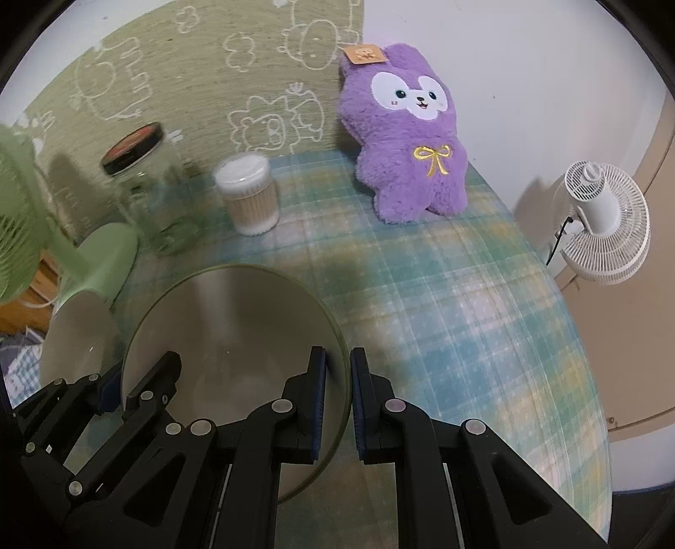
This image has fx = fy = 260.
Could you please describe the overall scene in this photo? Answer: The photo looks down at a cloth-covered table with a purple plush toy, a glass jar, a small white-lidded container and some rounded dishware on it. A green fan is at the left edge and a white fan is off to the right of the table. Black gripper parts fill the bottom of the view.
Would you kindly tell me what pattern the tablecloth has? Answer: The tablecloth has a plaid pattern of crossing lines.
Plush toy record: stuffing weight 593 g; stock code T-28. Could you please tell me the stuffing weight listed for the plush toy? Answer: 593 g
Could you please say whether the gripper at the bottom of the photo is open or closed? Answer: It looks nearly closed.
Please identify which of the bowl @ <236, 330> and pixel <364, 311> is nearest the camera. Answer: the bowl @ <236, 330>
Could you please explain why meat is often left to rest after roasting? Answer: Resting lets the juices settle back through the meat, so less is lost when it is cut.
